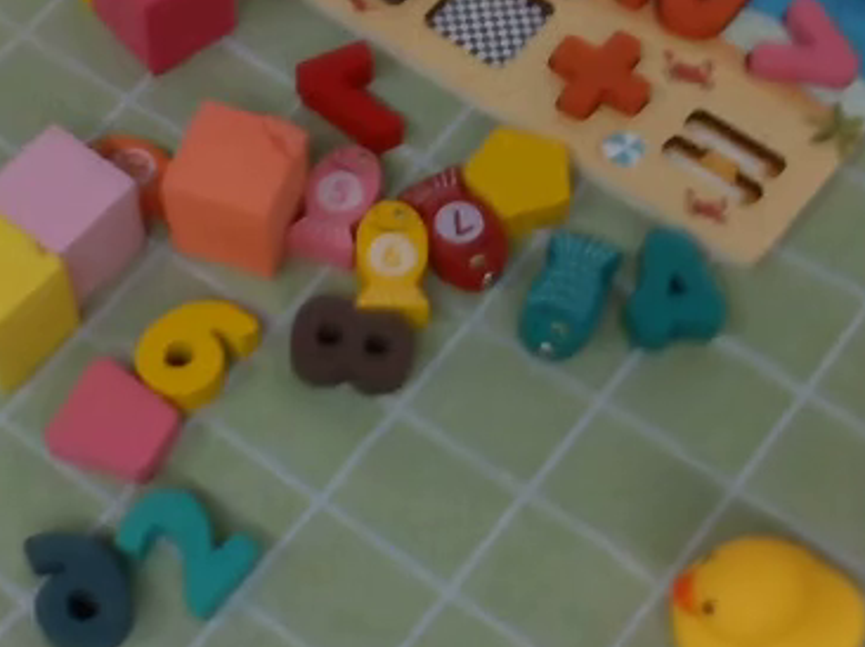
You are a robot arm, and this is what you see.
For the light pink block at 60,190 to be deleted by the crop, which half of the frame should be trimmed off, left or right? left
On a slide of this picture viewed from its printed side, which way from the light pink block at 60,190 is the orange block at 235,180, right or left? right
